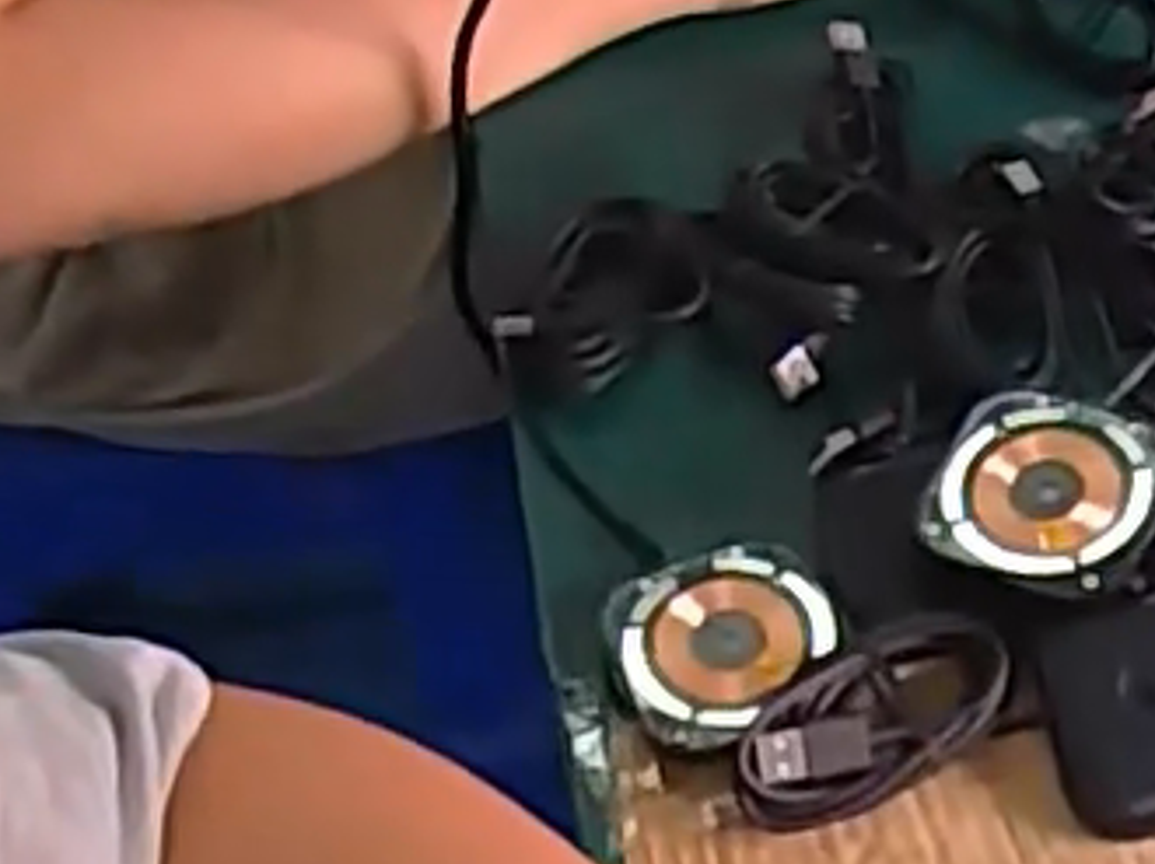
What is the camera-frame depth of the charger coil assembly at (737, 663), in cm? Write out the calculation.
Opposite edges: (633, 715), (799, 565)
Real size parallel to the image plane ≈ 5.8 cm
Apparent size = √((799 - 633)² + (715 - 565)²) = 224 px
Focal length ≈ 1980 px
Distance = focal length × real size / apparent size = 1980 × 5.8 / 224 = 51.3 cm
